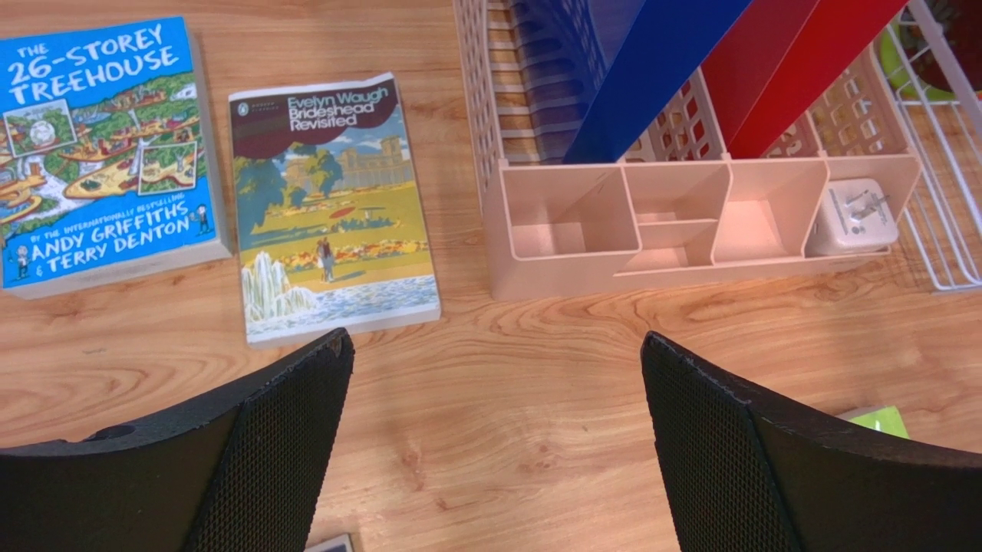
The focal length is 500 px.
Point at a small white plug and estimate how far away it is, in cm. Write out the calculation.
Pixel: (853, 213)
Opposite edges: (815, 219), (891, 212)
Span in the image = sqrt((891 - 815)**2 + (219 - 212)**2) = 76 px
Real span ~ 6.1 cm
Depth = focal length * real span / span in the image = 500 * 6.1 / 76 = 40.1 cm
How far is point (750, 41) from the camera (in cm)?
30.3
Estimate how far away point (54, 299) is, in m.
0.330
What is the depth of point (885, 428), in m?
0.360
